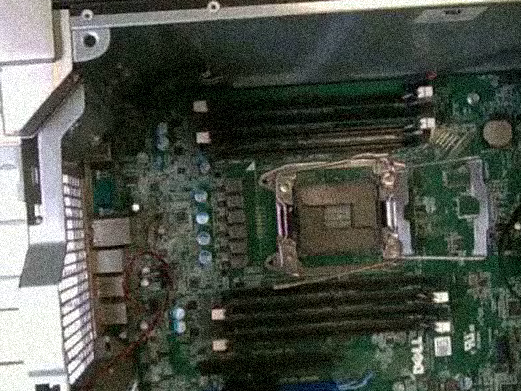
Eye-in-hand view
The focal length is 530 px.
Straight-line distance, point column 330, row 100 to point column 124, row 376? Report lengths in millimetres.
Estimated: 224 millimeters.
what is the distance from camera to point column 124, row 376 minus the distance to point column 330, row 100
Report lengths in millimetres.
Depth difference is -63 millimeters.
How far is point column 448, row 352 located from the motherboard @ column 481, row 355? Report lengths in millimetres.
The distance is about 23 millimeters.
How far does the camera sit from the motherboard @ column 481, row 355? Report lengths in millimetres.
The depth is 368 millimeters.
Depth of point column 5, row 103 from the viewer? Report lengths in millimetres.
It's roughly 208 millimeters from the lens.
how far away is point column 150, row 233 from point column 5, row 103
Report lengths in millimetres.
Approximately 160 millimeters.
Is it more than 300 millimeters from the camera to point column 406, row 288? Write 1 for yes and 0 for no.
1
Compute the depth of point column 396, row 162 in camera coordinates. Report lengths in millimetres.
Maybe 366 millimeters.
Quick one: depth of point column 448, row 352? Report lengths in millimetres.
It's 367 millimeters away.
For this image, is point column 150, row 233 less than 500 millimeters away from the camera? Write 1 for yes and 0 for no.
1
